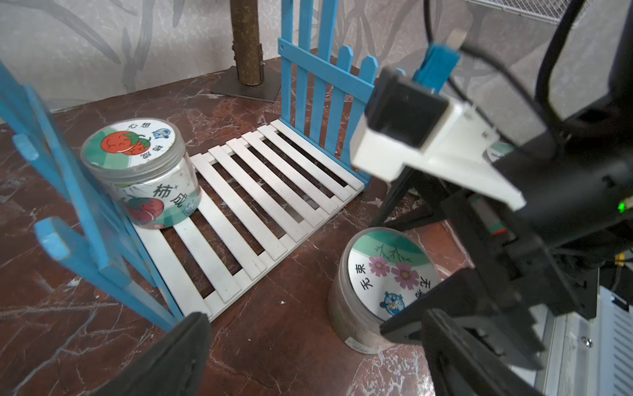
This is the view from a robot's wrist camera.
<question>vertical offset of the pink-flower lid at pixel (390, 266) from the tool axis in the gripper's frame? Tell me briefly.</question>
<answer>Go 4.5 centimetres down.</answer>
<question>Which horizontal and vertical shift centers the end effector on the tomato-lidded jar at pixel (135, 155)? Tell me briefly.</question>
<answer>Move 16.8 centimetres left and 2.6 centimetres up.</answer>
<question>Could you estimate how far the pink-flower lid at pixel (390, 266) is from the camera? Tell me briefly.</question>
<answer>18.6 centimetres, roughly.</answer>
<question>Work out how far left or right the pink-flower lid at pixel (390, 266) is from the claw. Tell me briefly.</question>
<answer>From here, 6.3 centimetres right.</answer>
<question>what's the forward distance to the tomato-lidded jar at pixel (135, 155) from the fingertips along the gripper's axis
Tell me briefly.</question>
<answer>I'd say 14.0 centimetres.</answer>
